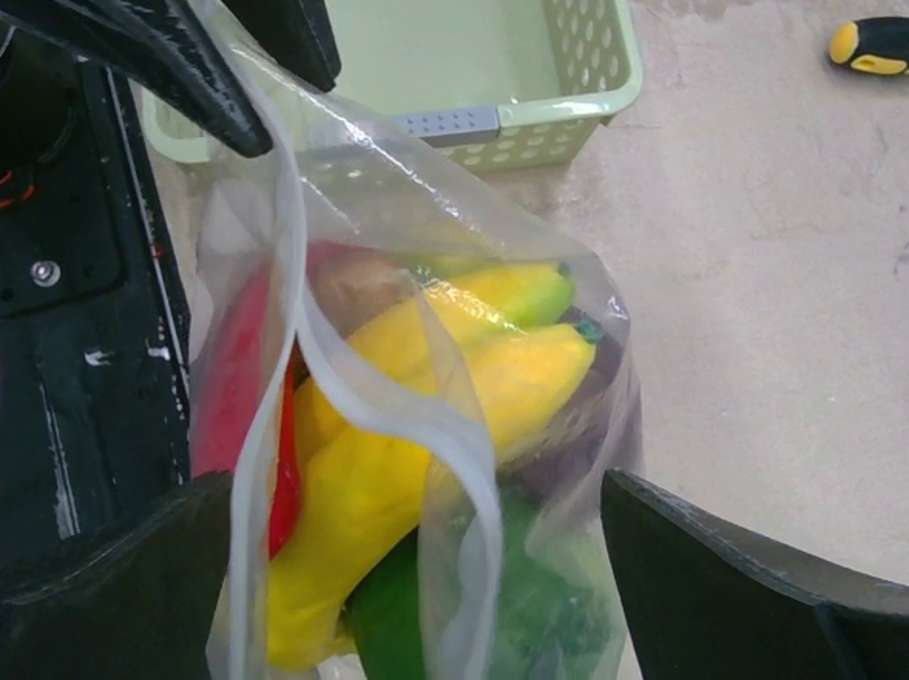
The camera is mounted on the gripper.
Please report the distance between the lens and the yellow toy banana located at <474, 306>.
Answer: 180 mm
